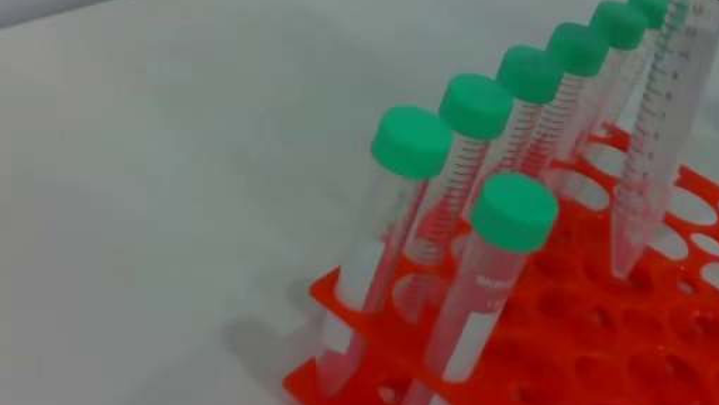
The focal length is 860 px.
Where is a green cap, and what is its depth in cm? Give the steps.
Pixel: (515, 213)
Edges: (478, 197), (551, 228)
Size in pixels = √((551 - 478)² + (228 - 197)²) = 79 px
Actual size ≈ 2.0 cm
Depth = focal length × actual size / size in pixels = 860 × 2.0 / 79 = 21.8 cm
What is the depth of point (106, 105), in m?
0.40
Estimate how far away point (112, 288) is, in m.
0.32
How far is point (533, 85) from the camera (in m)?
0.28
